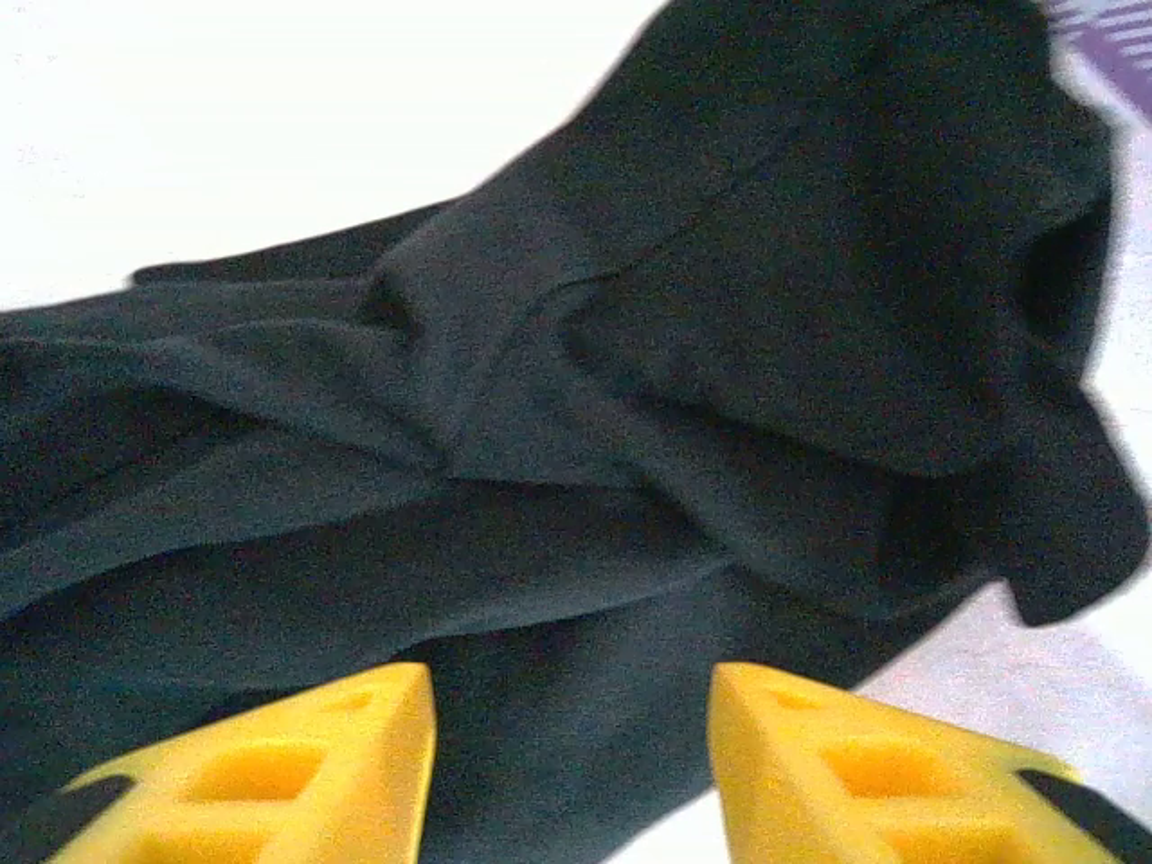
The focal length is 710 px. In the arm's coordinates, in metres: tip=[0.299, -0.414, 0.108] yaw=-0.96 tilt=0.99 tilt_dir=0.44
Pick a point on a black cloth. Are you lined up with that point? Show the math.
Black cloth: at (713, 387)
Spot straight below the gripper: (497, 747)
Gap right in the picture ≈ 0.038 m
Gap up in the picture ≈ 0.068 m
Picture right, in the arm's axes = (cos(yaw), sin(yaw)) = (cos(-0.96), sin(-0.96)) = (0.574, -0.819)
Picture up, in the arm's axes = (-sin(yaw), cos(yaw)) = (0.819, 0.574)
Move = gap right × picture right + gap up × picture up = 0.038 × (0.574, -0.819) + 0.068 × (0.819, 0.574) = (0.078, 0.008) m
Goal = tip + move = (0.299, -0.414) + (0.078, 0.008) = (0.377, -0.406) m
Length of the move = √(0.078² + 0.008²) = 0.078 m
Lined up (within 0.02 m)? 0.078 ≥ 0.02, so no
